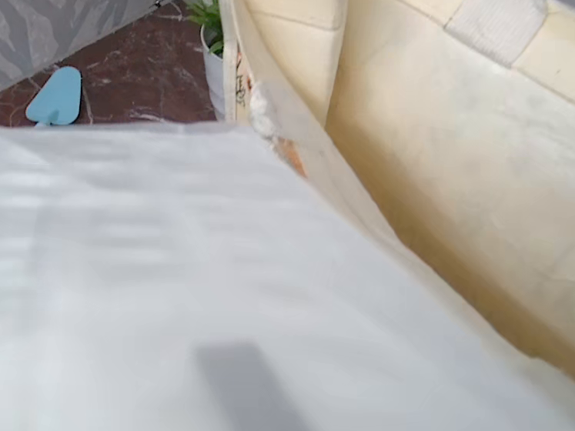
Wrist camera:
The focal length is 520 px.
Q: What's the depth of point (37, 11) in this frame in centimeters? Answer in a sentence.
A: The distance between the lens and point (37, 11) is 72.1 cm.
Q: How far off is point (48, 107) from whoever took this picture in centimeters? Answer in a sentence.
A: The camera is separated from point (48, 107) by 62.6 cm.
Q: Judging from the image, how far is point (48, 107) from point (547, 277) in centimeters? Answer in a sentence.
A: The distance from point (48, 107) to point (547, 277) is 56.1 cm.
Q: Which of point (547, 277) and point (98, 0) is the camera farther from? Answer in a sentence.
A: Measured from the camera, the farther of point (547, 277) and point (98, 0) is point (98, 0).
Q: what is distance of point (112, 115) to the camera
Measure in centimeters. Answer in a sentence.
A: Looking through the camera, point (112, 115) is about 64.2 cm away.
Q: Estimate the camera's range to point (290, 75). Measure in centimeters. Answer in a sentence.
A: Along the camera's viewing axis, point (290, 75) is 33.0 cm out.
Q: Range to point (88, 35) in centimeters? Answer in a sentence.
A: From the viewpoint of this photo, point (88, 35) is 81.3 cm away.
